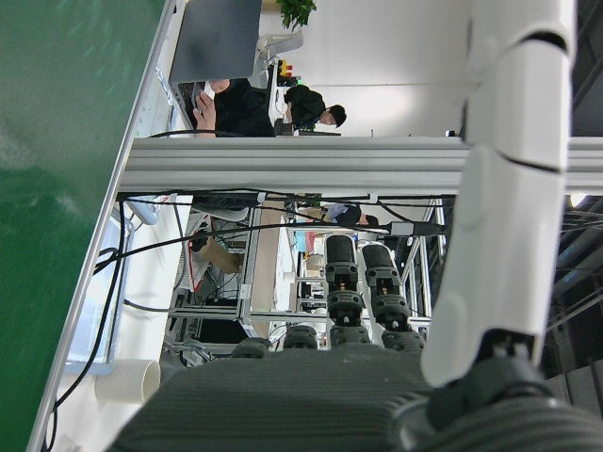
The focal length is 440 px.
Q: Is distance camera to the surface at (13, 242) smaller than 40cm?
1) Yes
2) No
A: 1
Q: What's the camera-distance offset of the surface at (105, 184) beyond the surface at (257, 399)?
1) 38.6cm
2) 25.4cm
A: 2
Q: Quick one: depth of the surface at (463, 427)?
1) 25.9cm
2) 6.8cm
3) 13.3cm
4) 3.5cm
A: 2
Q: dist the surface at (490, 118) to the surface at (13, 242)?
1) 13.1cm
2) 47.8cm
3) 25.1cm
4) 91.4cm
A: 3
Q: How far does the surface at (28, 63) lie from the point of view of this shot?
1) 24.7cm
2) 52.6cm
3) 11.6cm
A: 1
Q: In the actual world, the surface at (105, 184) is how far from the surface at (517, 147)?
1) 52.4cm
2) 32.5cm
A: 2
